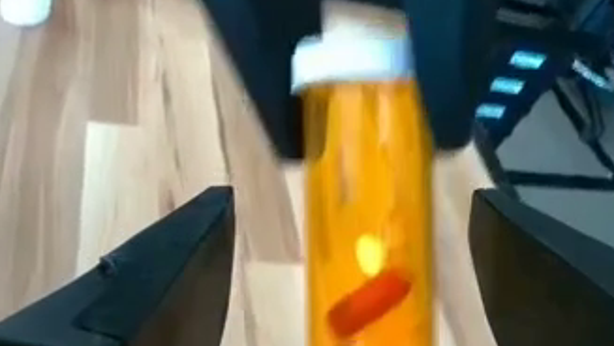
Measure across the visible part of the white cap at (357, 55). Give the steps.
Physical size: about 2.0 cm
Edges: (292, 65), (409, 49)
Size in pixels = sqrt((409 - 292)^2 + (65 - 49)^2) = 118 px
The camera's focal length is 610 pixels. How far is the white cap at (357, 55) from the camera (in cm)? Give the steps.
Depth = focal length * physical size / size in pixels = 610 * 2.0 / 118 = 10.3 cm
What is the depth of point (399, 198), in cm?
9.5
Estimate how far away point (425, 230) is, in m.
0.10
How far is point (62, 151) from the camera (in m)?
0.37
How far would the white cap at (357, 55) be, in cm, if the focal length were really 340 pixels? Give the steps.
Depth = focal length * physical size / size in pixels = 340 * 2.0 / 118 = 5.8 cm
